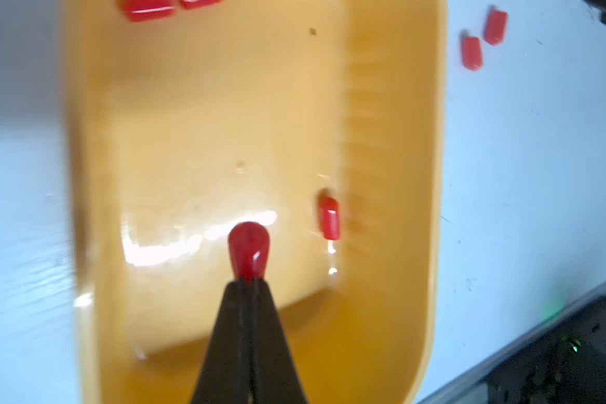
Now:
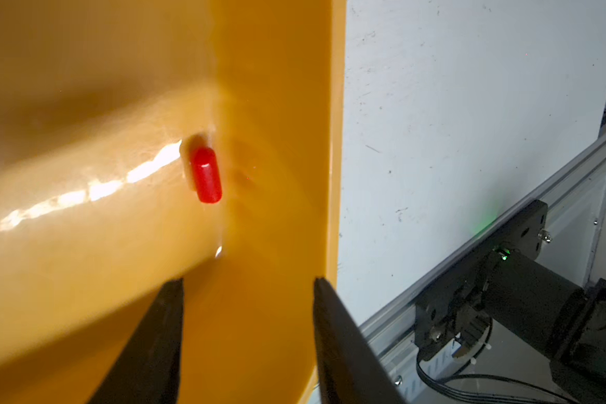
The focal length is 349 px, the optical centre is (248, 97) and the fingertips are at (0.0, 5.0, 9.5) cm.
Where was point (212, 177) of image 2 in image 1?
[335, 220]
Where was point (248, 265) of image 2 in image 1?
[357, 296]
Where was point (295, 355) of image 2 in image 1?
[404, 371]
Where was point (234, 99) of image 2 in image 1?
[353, 165]
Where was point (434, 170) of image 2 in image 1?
[499, 246]
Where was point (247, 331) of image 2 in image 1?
[359, 346]
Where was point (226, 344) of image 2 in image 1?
[341, 356]
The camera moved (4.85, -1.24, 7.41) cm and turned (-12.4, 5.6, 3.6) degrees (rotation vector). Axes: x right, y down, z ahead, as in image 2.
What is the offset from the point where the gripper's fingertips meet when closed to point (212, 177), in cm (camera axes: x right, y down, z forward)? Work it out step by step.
Match in image 1: (335, 220)
Lens distortion: small
Without the rotation = (335, 220) rotated by (12.4, -5.6, -3.6) degrees = (301, 134)
Parallax in x = 301 - 212 = 89 px
Pixels from centre = 301 - 248 = 53 px
Depth = (focal length · move right - pixels from centre · move ahead) / parallax = (349 · 4.85 - 53 · 7.41) / 89 = (1692.65 - 392.73) / 89 = 1299.92 / 89 = 14.6 cm
Right of the camera ≈ -1.5 cm
Down from the camera ≈ 3.1 cm
Offset = (right, down, depth) - fingertips = (-1.5, 3.1, 14.6) - (0.0, 5.0, 9.5) = (-1.5, -1.9, 5.1) cm
Between the fingers? no
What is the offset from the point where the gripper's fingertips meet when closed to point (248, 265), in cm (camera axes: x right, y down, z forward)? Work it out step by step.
Match in image 1: (357, 296)
Lens distortion: small
Without the rotation = (357, 296) rotated by (12.4, -5.6, -3.6) degrees = (321, 197)
Parallax in x = 321 - 248 = 73 px
Pixels from centre = 321 - 248 = 73 px
Depth = (focal length · move right - pixels from centre · move ahead) / parallax = (349 · 4.85 - 73 · 7.41) / 73 = (1692.65 - 540.93) / 73 = 1151.72 / 73 = 15.8 cm
Right of the camera ≈ 0.0 cm
Down from the camera ≈ 7.1 cm
Offset = (right, down, depth) - fingertips = (0.0, 7.1, 15.8) - (0.0, 5.0, 9.5) = (0.0, 2.1, 6.3) cm
Between the fingers? no
